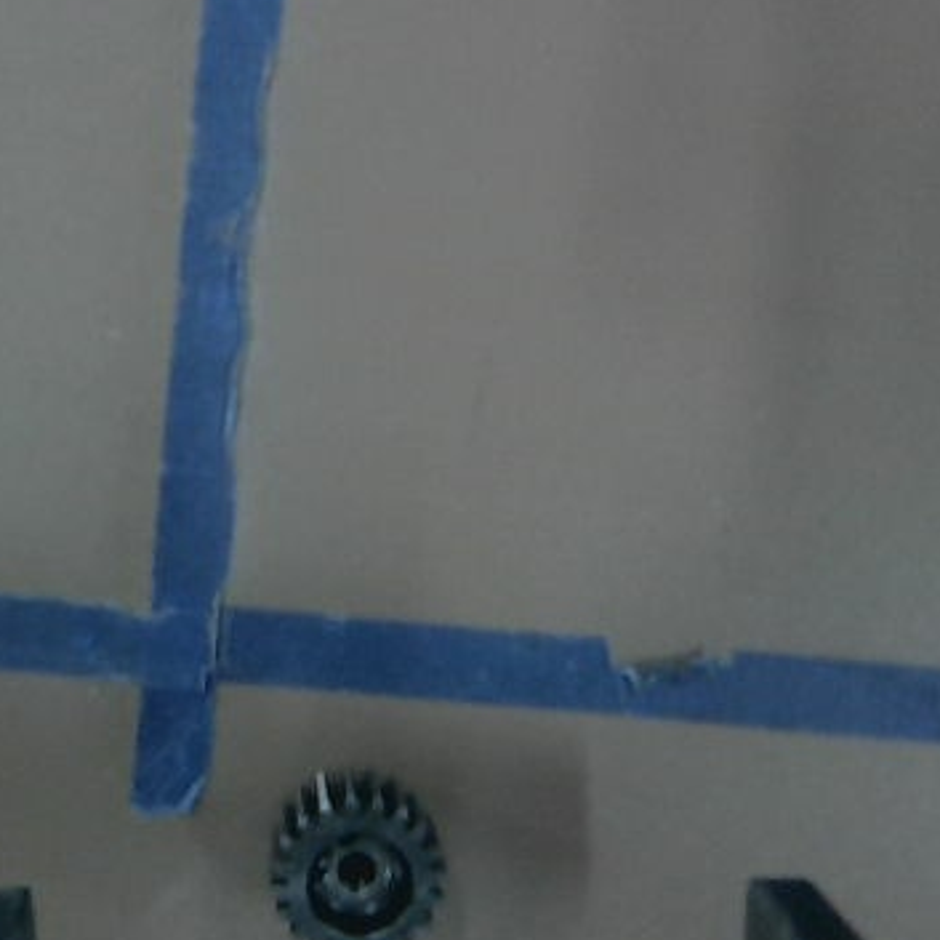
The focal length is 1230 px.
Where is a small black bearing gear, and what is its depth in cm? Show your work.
Pixel: (360, 866)
Endpoints: (272, 866), (443, 866)
Size in the image = 443 - 272 = 171 px
Actual size ≈ 2.2 cm
Distance from the camera = focal length * actual size / size in the image = 1230 * 2.2 / 171 = 15.8 cm
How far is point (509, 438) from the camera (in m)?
0.16
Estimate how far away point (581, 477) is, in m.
0.16
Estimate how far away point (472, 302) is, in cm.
15.8
